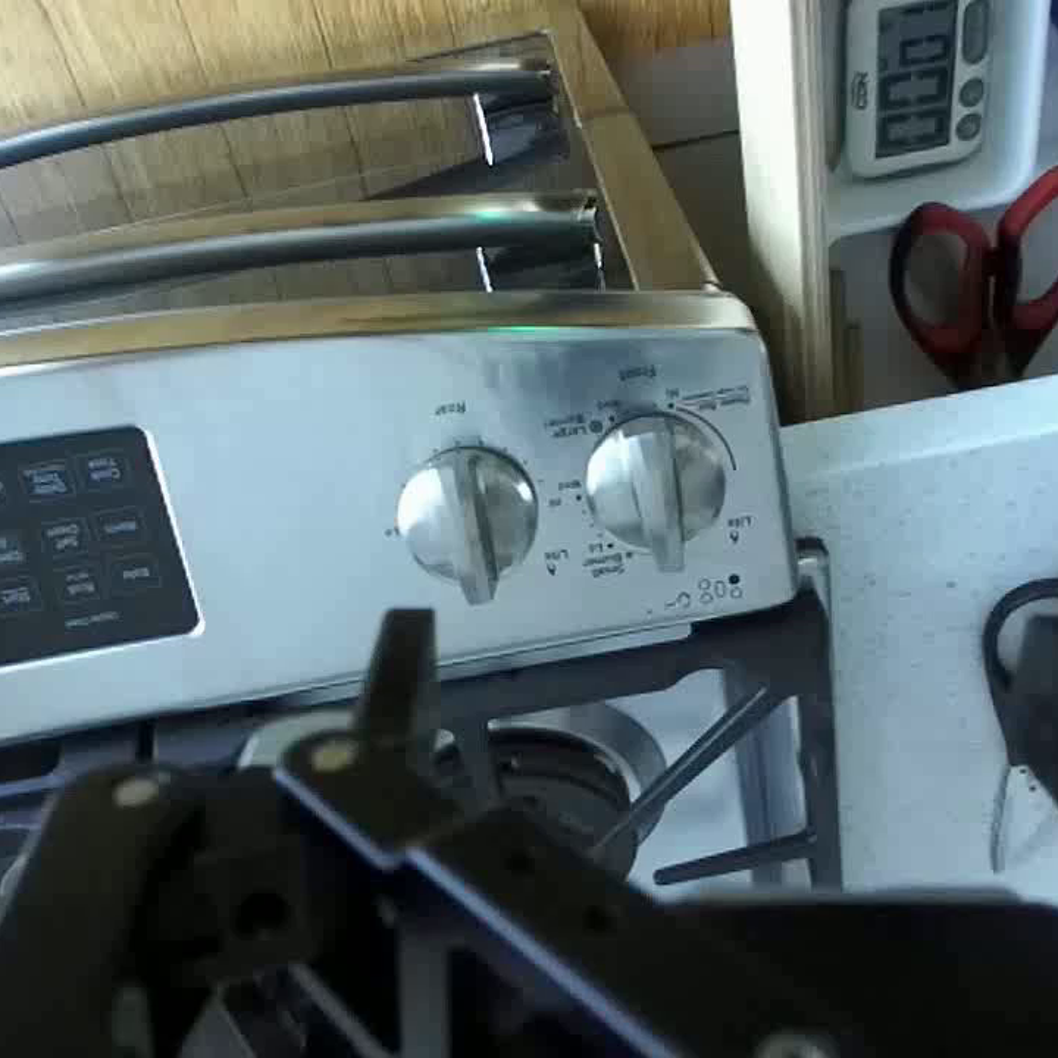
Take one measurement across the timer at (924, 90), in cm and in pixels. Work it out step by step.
Real size: about 6.2 cm
Edges: (847, 90), (986, 90)
Size in pixels = 986 - 847 = 139 px
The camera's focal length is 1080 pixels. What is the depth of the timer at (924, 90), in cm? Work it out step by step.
Depth = focal length * real size / size in pixels = 1080 * 6.2 / 139 = 48.2 cm
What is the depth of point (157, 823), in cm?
10.2
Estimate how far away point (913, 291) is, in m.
0.497
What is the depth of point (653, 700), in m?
0.466
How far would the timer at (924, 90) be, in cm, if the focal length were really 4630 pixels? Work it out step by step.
Depth = focal length * real size / size in pixels = 4630 * 6.2 / 139 = 206.5 cm
